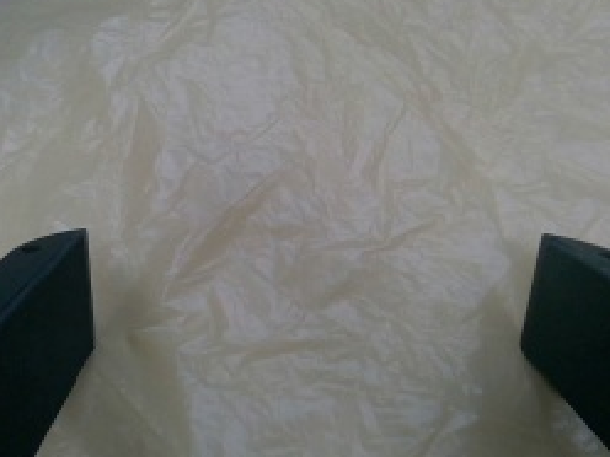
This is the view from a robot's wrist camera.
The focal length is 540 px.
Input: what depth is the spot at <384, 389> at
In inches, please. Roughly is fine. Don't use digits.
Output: four inches
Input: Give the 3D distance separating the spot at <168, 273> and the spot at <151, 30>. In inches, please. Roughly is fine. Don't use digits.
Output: three inches
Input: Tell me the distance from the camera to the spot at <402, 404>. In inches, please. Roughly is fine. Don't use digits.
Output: four inches
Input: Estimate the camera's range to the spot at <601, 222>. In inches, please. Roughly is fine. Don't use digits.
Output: five inches
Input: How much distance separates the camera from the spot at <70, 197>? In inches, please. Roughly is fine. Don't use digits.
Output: four inches
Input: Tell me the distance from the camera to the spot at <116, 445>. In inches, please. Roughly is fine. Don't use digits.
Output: four inches
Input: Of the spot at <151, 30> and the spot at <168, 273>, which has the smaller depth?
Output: the spot at <168, 273>
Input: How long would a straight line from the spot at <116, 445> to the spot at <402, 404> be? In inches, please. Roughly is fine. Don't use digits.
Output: two inches
